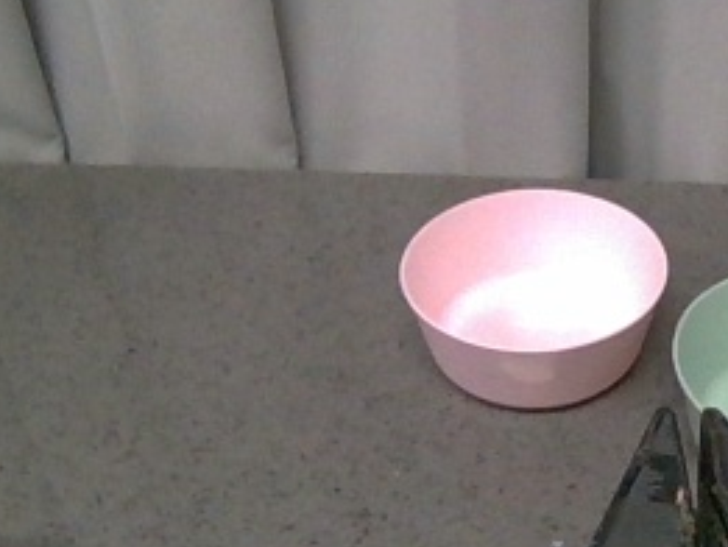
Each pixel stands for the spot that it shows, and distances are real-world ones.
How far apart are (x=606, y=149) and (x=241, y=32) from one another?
8.81 inches

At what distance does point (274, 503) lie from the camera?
0.46m

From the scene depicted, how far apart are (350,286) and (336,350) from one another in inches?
2.02

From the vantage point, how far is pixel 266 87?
2.150 feet

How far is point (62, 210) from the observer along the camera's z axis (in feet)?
2.19

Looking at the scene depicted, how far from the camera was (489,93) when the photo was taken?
620 mm

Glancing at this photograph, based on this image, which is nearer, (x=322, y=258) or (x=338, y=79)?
(x=322, y=258)

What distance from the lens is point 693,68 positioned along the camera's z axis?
0.60 meters

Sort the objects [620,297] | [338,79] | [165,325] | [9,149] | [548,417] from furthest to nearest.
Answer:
[9,149], [338,79], [165,325], [620,297], [548,417]

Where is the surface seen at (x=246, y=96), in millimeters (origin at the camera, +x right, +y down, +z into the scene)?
(-65, -102, 656)

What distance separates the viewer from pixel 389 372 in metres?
0.52

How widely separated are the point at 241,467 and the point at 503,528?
11.5 centimetres

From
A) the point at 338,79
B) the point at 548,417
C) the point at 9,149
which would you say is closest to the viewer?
the point at 548,417

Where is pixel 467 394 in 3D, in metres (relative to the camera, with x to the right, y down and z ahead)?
(0.047, 0.054, 0.501)

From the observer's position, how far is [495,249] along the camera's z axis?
553 millimetres

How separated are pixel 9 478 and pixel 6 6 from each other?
0.28 m

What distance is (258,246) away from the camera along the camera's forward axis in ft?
2.03

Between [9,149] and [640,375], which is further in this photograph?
[9,149]

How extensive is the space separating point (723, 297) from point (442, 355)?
125 mm

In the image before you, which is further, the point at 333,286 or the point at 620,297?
the point at 333,286

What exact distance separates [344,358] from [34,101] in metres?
0.28

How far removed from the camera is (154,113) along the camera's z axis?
671 mm

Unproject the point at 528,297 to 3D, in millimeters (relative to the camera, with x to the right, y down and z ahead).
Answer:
(82, 12, 549)
